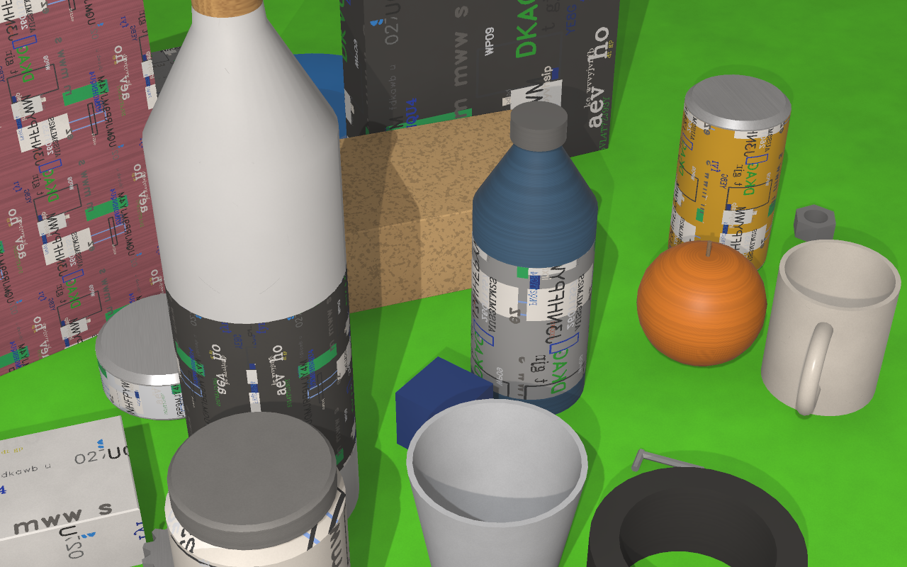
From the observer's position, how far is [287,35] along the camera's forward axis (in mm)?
1200

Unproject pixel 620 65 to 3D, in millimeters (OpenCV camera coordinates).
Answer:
(139, -181, 1157)

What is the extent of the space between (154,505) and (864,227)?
1.711 ft

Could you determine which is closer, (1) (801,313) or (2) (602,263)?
(1) (801,313)

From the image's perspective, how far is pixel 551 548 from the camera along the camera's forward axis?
668 millimetres

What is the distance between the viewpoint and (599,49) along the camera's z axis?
1.00 metres

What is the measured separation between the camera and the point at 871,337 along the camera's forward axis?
787 millimetres

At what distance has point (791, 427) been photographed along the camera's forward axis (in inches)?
31.95

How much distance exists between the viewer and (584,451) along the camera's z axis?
2.223ft

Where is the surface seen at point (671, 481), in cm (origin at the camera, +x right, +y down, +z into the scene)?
(11.1, 10.1, 71.0)

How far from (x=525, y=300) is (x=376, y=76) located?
243 millimetres

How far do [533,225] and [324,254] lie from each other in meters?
0.14

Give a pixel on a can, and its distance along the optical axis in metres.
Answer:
[730, 164], 0.865 metres

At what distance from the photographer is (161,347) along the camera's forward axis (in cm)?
81.4

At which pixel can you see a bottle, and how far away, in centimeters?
(533, 266), 75.0 centimeters

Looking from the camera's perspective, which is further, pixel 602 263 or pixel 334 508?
pixel 602 263

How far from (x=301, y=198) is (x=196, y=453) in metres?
0.12

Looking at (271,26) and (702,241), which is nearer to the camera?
(271,26)

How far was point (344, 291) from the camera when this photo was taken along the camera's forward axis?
26.61 inches
